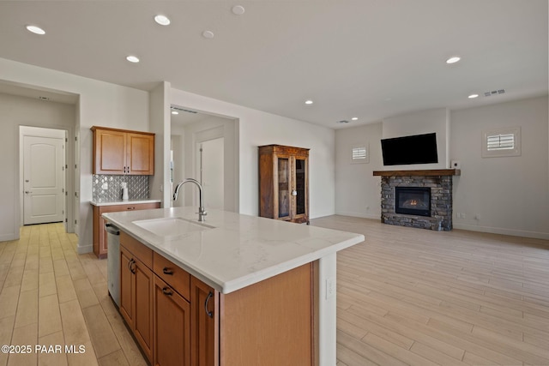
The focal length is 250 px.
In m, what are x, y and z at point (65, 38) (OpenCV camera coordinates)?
(-2.32, -1.61, 2.83)

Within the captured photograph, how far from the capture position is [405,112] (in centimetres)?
613

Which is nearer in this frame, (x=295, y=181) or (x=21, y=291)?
(x=21, y=291)

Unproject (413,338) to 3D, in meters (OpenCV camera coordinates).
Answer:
(1.04, 1.16, 1.90)

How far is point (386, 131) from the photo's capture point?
21.7ft

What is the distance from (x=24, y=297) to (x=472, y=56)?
5769 millimetres

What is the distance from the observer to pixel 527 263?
349cm

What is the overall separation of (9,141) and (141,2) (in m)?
4.38

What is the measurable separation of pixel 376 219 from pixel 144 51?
6.62m

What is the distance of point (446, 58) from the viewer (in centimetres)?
336

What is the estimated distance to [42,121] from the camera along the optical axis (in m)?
4.84

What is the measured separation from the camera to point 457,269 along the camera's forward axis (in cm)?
328

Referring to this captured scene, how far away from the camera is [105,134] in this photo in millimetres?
3939

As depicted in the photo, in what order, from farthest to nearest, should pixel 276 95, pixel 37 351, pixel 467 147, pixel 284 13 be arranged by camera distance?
pixel 467 147, pixel 276 95, pixel 284 13, pixel 37 351

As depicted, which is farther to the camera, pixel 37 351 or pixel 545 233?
pixel 545 233

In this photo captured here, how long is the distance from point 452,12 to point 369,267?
2.93 metres

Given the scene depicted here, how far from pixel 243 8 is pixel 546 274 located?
457 cm

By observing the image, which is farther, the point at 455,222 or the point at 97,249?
the point at 455,222

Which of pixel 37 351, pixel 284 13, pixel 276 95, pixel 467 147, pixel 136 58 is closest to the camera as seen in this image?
pixel 37 351

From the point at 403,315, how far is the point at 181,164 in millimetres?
6978

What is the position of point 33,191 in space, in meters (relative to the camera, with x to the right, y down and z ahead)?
(-6.01, 0.21, 6.33)

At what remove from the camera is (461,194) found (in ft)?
19.2

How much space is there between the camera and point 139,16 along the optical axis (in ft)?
8.09
